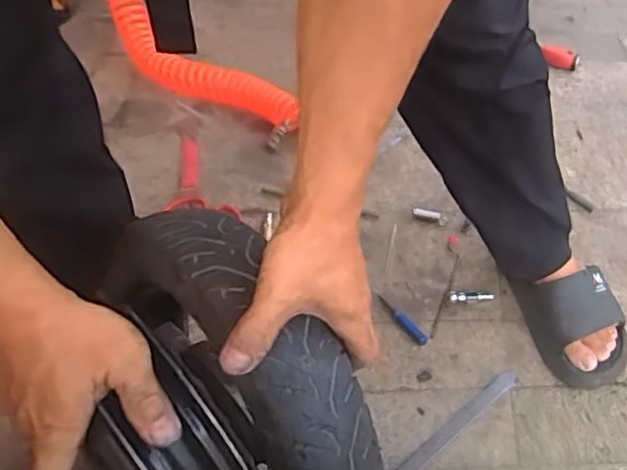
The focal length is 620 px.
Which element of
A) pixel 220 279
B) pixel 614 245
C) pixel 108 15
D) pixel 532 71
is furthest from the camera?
pixel 108 15

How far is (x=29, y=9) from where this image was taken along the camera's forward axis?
0.540 metres

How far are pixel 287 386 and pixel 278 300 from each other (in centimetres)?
5.8

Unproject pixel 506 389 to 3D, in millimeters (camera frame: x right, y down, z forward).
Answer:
(229, 185, 700)

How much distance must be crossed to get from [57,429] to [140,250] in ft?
0.557

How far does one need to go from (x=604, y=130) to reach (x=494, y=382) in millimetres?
527

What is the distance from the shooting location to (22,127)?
0.530 meters

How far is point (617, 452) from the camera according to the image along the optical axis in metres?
0.625

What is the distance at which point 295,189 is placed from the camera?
1.259ft

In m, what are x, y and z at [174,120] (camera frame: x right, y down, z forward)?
(-0.205, -0.177, 1.111)

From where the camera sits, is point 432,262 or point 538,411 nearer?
point 538,411

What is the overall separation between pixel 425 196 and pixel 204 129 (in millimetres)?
378

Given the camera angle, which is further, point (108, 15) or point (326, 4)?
point (108, 15)

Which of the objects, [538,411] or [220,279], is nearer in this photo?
[220,279]

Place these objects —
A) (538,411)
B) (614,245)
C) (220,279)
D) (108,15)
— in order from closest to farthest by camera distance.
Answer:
(220,279) < (538,411) < (614,245) < (108,15)

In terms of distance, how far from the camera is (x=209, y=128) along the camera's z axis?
3.563 ft

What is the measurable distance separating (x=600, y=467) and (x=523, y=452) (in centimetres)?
8.8

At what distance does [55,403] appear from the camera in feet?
1.269

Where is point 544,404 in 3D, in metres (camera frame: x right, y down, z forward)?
(0.271, 0.200, 0.679)

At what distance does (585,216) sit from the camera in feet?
2.817

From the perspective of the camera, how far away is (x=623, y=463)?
2.017 ft

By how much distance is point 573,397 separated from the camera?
67.6 centimetres

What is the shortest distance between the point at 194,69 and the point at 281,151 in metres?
0.236
